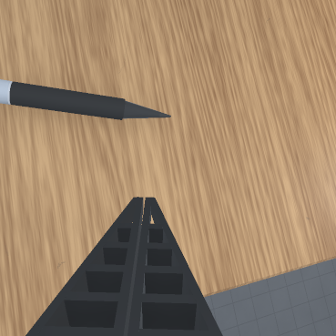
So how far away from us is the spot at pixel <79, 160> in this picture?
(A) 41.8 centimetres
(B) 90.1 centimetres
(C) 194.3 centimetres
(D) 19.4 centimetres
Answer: D
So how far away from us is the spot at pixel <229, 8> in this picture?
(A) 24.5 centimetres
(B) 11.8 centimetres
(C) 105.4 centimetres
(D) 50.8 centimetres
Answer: A
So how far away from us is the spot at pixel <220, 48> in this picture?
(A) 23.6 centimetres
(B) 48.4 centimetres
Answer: A
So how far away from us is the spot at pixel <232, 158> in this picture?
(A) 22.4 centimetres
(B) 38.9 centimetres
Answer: A
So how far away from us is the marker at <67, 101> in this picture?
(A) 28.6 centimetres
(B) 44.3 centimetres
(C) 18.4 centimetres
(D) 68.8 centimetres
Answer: C
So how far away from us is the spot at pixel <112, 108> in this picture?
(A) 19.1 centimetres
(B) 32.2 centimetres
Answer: A
